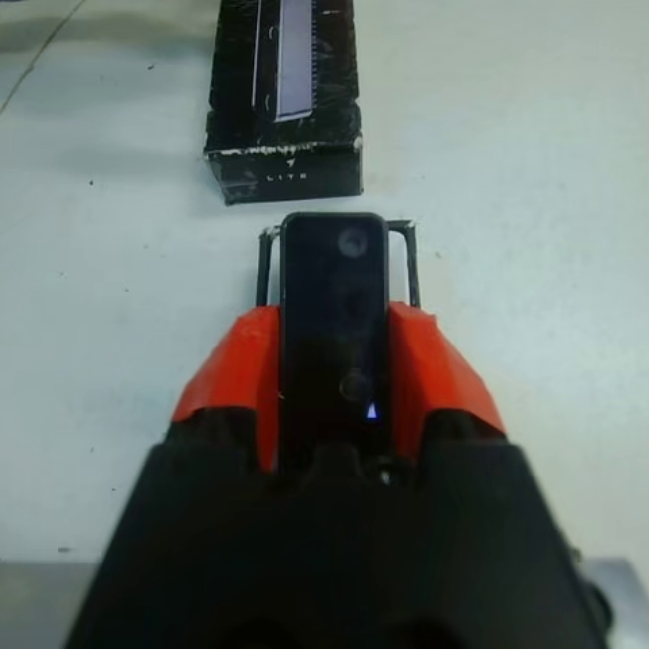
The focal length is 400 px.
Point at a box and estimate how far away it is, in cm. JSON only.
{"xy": [283, 121], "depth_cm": 14.2}
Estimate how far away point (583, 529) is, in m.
0.114
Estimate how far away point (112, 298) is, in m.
0.152
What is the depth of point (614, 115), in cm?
16.0
